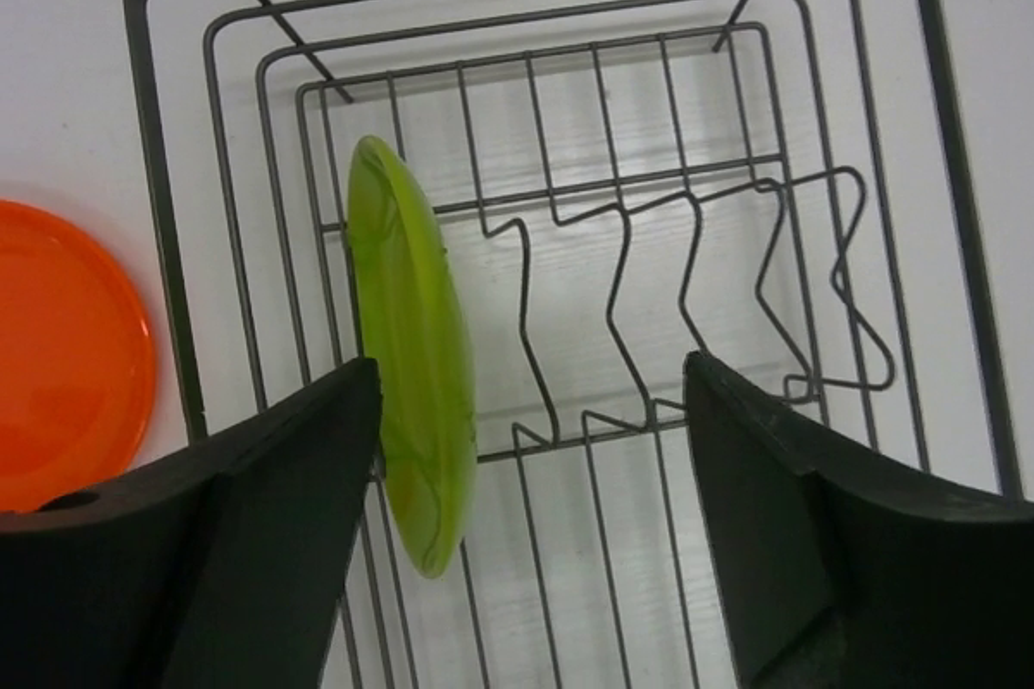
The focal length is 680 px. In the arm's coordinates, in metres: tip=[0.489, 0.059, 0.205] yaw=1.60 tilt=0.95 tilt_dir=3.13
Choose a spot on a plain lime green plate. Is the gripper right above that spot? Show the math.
Plain lime green plate: pixel (411, 317)
Where the gripper would land: (527, 350)
Offset right in the picture ≈ -0.033 m
Offset up in the picture ≈ 0.012 m
Picture right, in the arm's axes = (cos(yaw), sin(yaw)) = (cos(1.60), sin(1.60)) = (-0.029, 1.000)
Picture up, in the arm's axes = (-sin(yaw), cos(yaw)) = (-1.000, -0.029)
Move = offset right · picture right + offset up · picture up = -0.033 · (-0.029, 1.000) + 0.012 · (-1.000, -0.029) = (-0.011, -0.033) m
New position = tip + move = (0.489, 0.059) + (-0.011, -0.033) = (0.478, 0.026) m
Distance to move = √((-0.011)² + (-0.033)²) = 0.035 m
Lined up (within 0.02 m)? 0.035 ≥ 0.02, so no
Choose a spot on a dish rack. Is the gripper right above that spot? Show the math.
Dish rack: pixel (648, 90)
Where the gripper would land: (527, 350)
Offset right in the picture ≈ 0.058 m
Offset up in the picture ≈ 0.122 m
Picture right, in the arm's axes = (cos(yaw), sin(yaw)) = (cos(1.60), sin(1.60)) = (-0.029, 1.000)
Picture up, in the arm's axes = (-sin(yaw), cos(yaw)) = (-1.000, -0.029)
Move = offset right · picture right + offset up · picture up = 0.058 · (-0.029, 1.000) + 0.122 · (-1.000, -0.029) = (-0.124, 0.054) m
New position = tip + move = (0.489, 0.059) + (-0.124, 0.054) = (0.365, 0.113) m
Distance to move = √((-0.124)² + 0.054²) = 0.135 m
Lined up (within 0.02 m)? 0.135 ≥ 0.02, so no
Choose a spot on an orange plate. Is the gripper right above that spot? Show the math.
Orange plate: pixel (78, 369)
Where the gripper would land: (527, 350)
Offset right in the picture ≈ -0.202 m
Offset up in the picture ≈ -0.006 m
Picture right, in the arm's axes = (cos(yaw), sin(yaw)) = (cos(1.60), sin(1.60)) = (-0.029, 1.000)
Picture up, in the arm's axes = (-sin(yaw), cos(yaw)) = (-1.000, -0.029)
Move = offset right · picture right + offset up · picture up = -0.202 · (-0.029, 1.000) + (-0.006) · (-1.000, -0.029) = (0.012, -0.202) m
New position = tip + move = (0.489, 0.059) + (0.012, -0.202) = (0.501, -0.143) m
Distance to move = √(0.012² + (-0.202)²) = 0.202 m
Lined up (within 0.02 m)? 0.202 ≥ 0.02, so no
